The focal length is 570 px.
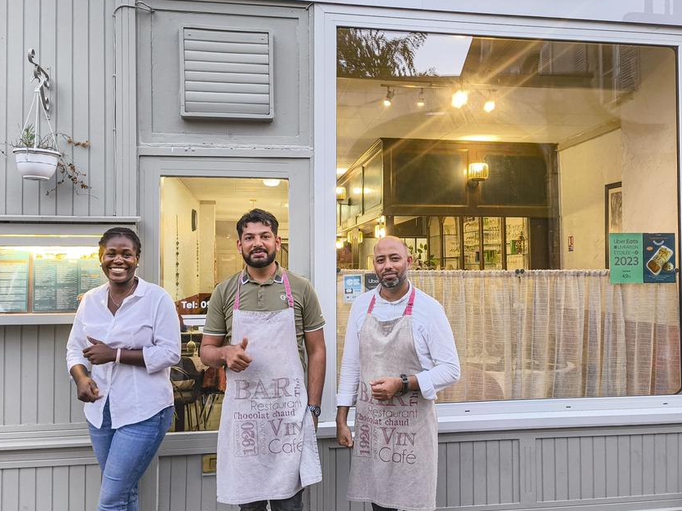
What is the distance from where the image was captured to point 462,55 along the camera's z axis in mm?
4205

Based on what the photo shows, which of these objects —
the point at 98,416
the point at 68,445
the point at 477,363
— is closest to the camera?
the point at 98,416

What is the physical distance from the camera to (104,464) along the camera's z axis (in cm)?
294

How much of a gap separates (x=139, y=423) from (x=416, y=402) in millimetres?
1385

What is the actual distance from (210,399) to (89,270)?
3.55ft

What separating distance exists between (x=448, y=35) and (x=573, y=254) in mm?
1897

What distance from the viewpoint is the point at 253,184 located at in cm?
367

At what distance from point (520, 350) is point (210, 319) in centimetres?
228

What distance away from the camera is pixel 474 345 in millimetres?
4019

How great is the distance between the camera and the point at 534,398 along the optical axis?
4010 millimetres

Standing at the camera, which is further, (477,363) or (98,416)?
(477,363)

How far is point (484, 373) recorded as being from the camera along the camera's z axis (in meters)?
3.99

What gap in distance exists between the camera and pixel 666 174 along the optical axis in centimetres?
421

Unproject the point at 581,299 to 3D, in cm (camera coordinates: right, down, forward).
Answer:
(175, 32, 411)

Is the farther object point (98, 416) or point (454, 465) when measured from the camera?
point (454, 465)

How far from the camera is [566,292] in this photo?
411cm

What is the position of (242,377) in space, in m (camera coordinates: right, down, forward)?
(-0.49, 0.61, 2.87)

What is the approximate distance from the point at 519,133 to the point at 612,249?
165 centimetres

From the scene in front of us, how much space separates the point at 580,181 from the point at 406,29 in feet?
7.46

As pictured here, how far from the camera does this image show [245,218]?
9.50ft

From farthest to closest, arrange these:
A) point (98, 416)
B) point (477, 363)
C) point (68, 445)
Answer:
point (477, 363) → point (68, 445) → point (98, 416)

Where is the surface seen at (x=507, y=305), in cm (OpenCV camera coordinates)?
(119, 36, 406)

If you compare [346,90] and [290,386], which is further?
[346,90]
